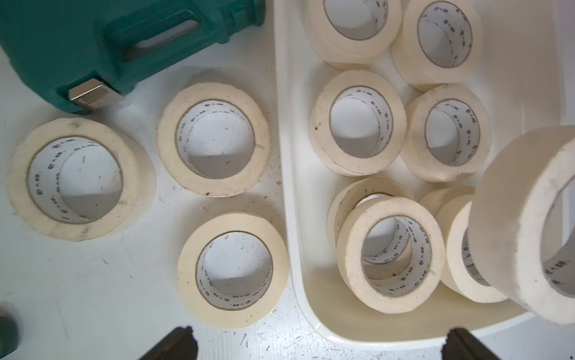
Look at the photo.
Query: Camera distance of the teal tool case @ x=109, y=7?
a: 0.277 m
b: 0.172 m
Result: a
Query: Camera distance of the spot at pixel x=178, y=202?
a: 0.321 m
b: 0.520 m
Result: a
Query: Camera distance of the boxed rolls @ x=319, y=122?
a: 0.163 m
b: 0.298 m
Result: b
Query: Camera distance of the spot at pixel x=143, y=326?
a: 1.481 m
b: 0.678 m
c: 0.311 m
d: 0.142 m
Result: c
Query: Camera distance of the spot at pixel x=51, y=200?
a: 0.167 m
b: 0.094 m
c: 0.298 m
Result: c
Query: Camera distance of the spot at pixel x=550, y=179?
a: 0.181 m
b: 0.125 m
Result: b
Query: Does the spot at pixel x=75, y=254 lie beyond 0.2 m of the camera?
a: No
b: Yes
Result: b
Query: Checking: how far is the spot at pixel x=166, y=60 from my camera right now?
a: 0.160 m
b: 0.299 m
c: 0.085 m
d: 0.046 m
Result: b
